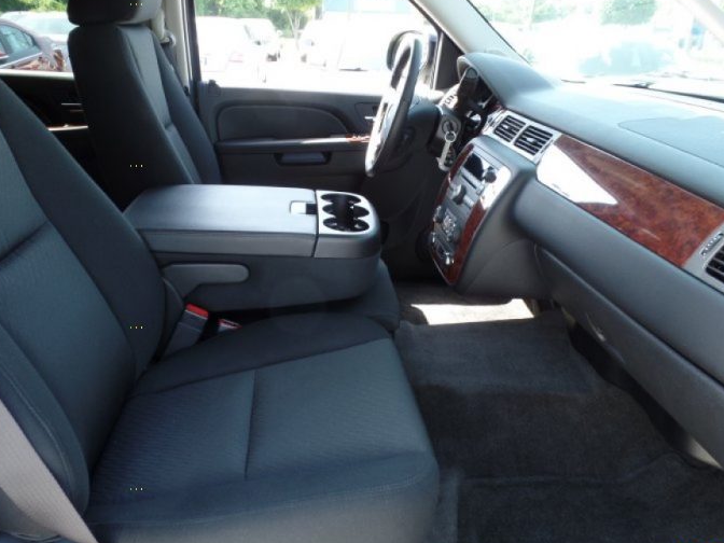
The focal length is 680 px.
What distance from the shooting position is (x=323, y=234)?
60.7 inches

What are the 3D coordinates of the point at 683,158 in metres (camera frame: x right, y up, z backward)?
(0.53, 0.18, -1.13)

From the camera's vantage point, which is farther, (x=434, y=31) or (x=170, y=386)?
(x=434, y=31)

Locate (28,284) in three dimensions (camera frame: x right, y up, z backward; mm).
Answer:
(-487, -20, -983)

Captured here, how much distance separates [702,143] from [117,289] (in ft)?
3.47

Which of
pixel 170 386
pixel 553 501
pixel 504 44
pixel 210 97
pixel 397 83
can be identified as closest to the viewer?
pixel 170 386

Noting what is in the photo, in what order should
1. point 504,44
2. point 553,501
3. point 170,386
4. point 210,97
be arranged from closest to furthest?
1. point 170,386
2. point 553,501
3. point 504,44
4. point 210,97

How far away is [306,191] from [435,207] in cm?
40

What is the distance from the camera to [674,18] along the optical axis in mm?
1680

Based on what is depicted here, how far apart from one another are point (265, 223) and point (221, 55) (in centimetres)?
143

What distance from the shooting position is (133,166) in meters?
1.84

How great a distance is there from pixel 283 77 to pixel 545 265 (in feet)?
5.14

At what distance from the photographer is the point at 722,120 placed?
1314 mm

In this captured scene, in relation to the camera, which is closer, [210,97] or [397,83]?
[397,83]

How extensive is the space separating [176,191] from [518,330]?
3.44 feet

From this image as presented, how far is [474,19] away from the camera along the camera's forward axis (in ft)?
7.58

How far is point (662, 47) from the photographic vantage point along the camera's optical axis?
1.80 metres

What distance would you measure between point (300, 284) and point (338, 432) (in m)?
0.55

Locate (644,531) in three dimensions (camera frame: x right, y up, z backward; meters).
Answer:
(0.60, -0.55, -1.46)

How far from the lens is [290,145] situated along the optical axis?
8.49 feet

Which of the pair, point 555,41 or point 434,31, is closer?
point 555,41

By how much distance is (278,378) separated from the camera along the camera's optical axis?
1.26 metres

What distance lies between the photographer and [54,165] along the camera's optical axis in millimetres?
1169
